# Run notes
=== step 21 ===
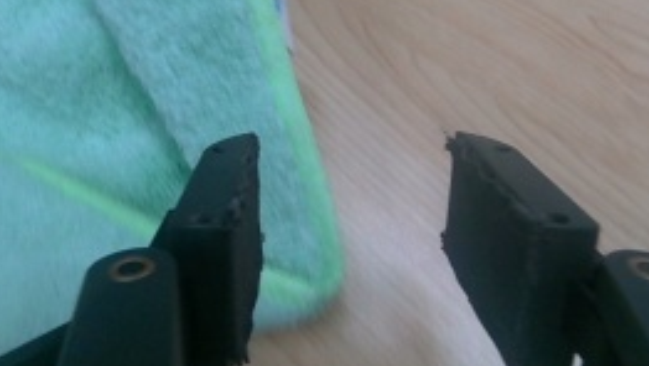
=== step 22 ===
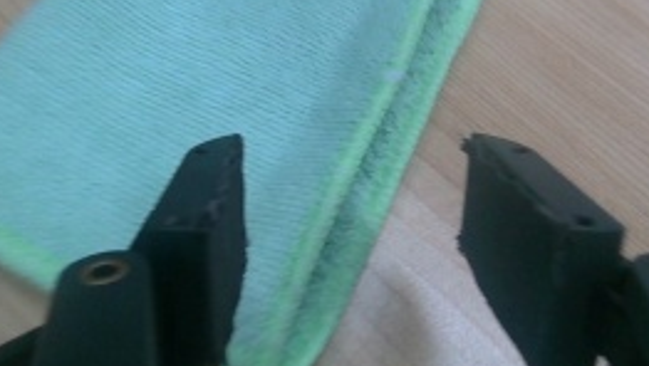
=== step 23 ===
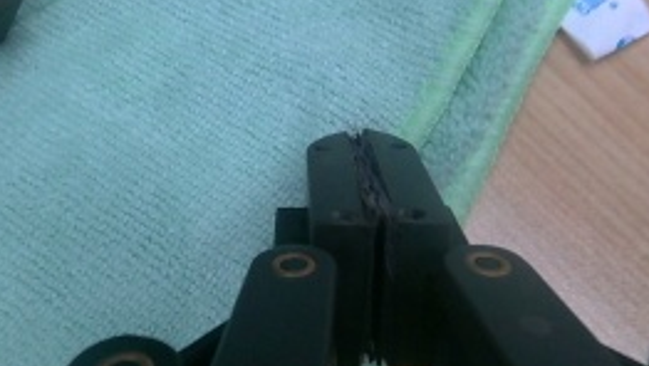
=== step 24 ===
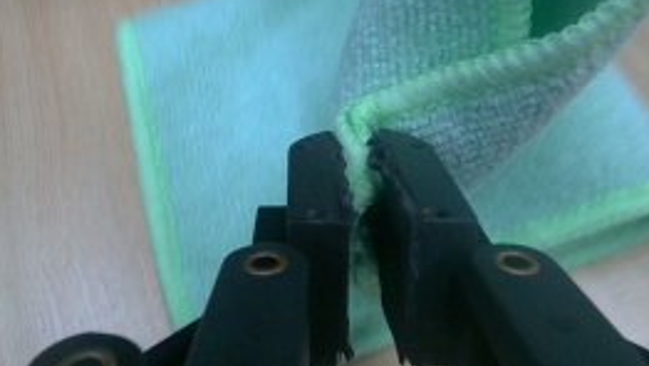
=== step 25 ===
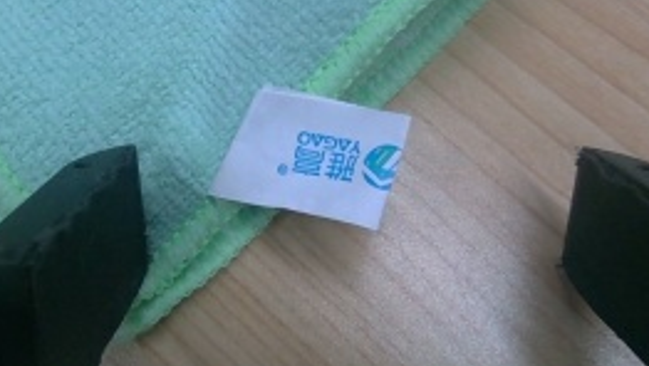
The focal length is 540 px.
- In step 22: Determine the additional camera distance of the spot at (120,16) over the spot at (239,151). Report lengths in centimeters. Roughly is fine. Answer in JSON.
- {"value_cm": 8}
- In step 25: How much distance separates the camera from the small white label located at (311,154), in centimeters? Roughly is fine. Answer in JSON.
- {"value_cm": 9}
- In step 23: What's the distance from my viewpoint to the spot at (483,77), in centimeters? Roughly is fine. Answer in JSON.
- {"value_cm": 11}
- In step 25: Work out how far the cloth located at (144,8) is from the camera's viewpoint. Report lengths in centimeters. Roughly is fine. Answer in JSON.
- {"value_cm": 10}
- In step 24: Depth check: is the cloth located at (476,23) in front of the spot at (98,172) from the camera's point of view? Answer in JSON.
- {"value": true}
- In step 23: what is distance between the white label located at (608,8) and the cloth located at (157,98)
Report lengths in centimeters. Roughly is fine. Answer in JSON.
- {"value_cm": 11}
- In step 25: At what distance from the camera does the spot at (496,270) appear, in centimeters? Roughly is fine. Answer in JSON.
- {"value_cm": 10}
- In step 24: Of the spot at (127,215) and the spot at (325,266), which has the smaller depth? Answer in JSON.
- {"value": "spot at (325,266)"}
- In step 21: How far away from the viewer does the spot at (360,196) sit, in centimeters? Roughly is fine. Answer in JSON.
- {"value_cm": 17}
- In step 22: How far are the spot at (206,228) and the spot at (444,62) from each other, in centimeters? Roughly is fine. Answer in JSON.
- {"value_cm": 12}
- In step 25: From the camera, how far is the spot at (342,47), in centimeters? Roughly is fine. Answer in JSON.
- {"value_cm": 10}
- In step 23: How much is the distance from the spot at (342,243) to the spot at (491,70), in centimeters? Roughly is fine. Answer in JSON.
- {"value_cm": 6}
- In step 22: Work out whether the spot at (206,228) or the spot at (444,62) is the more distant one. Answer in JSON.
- {"value": "spot at (444,62)"}
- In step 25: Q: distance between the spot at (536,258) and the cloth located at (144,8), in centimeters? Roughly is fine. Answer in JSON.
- {"value_cm": 9}
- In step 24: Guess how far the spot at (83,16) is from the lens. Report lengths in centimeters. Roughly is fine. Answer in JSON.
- {"value_cm": 20}
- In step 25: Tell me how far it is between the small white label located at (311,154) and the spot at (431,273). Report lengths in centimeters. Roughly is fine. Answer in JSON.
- {"value_cm": 3}
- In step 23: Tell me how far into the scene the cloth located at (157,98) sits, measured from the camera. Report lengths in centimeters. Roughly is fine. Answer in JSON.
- {"value_cm": 11}
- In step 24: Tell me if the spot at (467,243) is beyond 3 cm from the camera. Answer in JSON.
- {"value": true}
